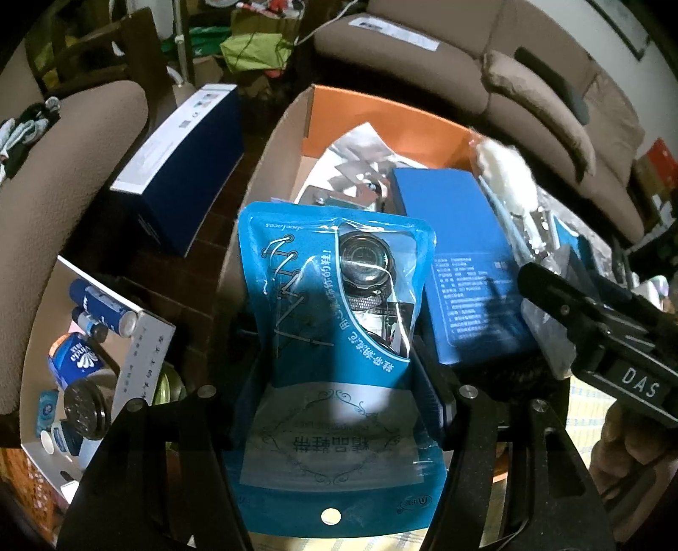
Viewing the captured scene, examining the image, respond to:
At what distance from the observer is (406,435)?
0.087 m

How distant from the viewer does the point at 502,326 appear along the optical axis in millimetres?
123

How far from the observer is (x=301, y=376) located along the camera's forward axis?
0.095m

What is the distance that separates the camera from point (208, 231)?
2.135 feet

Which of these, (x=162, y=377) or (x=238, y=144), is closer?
(x=162, y=377)

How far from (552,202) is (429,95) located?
0.542m

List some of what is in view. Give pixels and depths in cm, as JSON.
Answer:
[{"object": "blue shoelace pouch", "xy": [335, 339], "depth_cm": 9.9}, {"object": "dark blue box", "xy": [187, 165], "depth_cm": 48.3}, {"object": "orange cardboard box", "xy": [382, 110], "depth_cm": 21.3}]

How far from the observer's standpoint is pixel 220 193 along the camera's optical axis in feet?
2.305

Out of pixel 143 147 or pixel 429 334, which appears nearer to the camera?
pixel 429 334

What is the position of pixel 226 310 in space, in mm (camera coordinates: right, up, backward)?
(-55, -19, -121)

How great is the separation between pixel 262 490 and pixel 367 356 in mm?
68

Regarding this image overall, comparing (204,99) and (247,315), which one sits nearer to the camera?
(247,315)

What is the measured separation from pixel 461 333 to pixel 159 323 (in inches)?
14.48

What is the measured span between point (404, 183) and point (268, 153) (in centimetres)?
10.6

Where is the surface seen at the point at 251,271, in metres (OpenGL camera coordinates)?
(-0.038, 0.001, -0.111)

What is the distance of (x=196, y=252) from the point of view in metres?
0.622

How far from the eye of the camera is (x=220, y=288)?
0.378 feet

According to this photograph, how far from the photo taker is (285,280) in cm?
10.8
